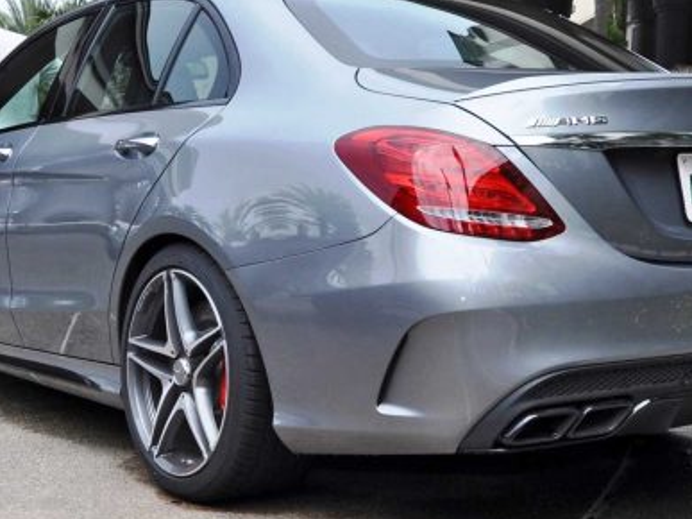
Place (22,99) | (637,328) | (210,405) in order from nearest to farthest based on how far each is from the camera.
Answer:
(637,328), (210,405), (22,99)

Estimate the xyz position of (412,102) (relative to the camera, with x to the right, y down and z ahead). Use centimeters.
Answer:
(16, -39, 304)

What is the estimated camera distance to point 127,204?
3.66 meters

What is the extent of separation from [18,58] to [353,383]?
2537mm

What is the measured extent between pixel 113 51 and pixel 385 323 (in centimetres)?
177

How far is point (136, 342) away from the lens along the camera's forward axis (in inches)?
144

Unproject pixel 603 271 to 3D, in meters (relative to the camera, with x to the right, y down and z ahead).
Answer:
(0.60, 0.03, 2.91)

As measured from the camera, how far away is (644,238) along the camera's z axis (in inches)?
118

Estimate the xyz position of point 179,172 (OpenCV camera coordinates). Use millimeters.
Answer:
(-472, -246, 3490)

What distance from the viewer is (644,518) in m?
3.39

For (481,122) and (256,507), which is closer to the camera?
(481,122)

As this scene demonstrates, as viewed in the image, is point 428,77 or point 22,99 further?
point 22,99

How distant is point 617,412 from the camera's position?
291cm

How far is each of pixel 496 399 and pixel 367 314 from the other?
1.18 feet

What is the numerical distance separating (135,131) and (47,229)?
1.84 ft

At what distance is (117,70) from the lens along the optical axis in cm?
409

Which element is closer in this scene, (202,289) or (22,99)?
(202,289)

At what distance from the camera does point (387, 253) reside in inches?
114

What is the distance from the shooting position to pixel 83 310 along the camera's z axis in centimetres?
392

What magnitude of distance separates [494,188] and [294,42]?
2.91ft

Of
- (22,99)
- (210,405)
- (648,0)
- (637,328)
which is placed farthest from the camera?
(648,0)

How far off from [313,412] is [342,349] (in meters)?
0.20

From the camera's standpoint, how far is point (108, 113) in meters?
3.98
